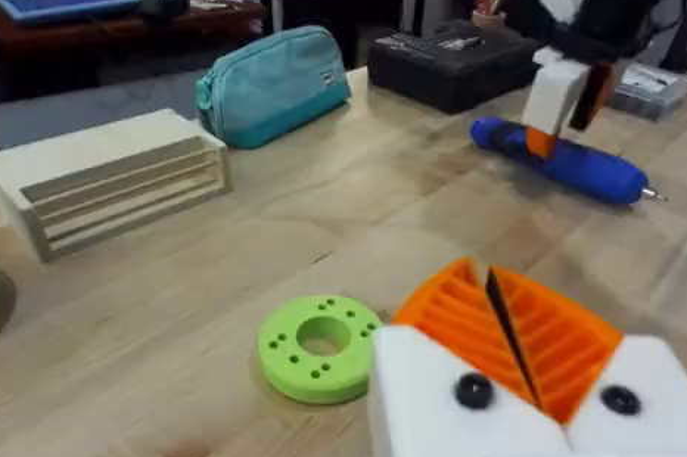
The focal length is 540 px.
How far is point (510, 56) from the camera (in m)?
0.771
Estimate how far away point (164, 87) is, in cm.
140.8
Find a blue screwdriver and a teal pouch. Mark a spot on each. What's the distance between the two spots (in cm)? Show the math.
Blue screwdriver: at (584, 168), depth ≈ 55.7 cm
Teal pouch: at (273, 84), depth ≈ 62.8 cm
Difference across the image ≈ 35.2 cm
Depth difference = 62.8 - 55.7 = 7.1 cm
Total distance = √(difference across the image² + depth difference²) = √(35.2² + 7.1²) = 35.9 cm
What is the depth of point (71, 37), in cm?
124.9
